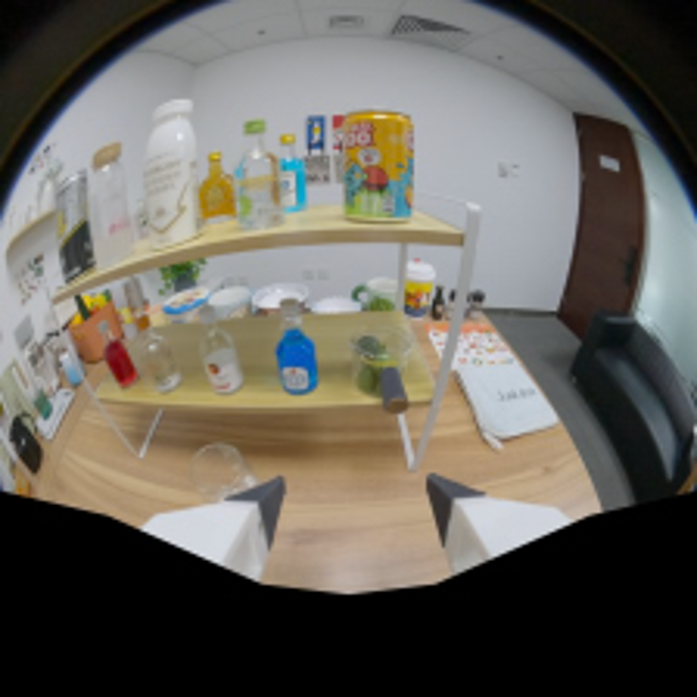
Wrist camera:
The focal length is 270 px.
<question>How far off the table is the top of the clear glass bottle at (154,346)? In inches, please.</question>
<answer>about 9.2 inches</answer>
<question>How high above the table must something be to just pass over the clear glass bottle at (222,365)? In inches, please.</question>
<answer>about 9.7 inches</answer>
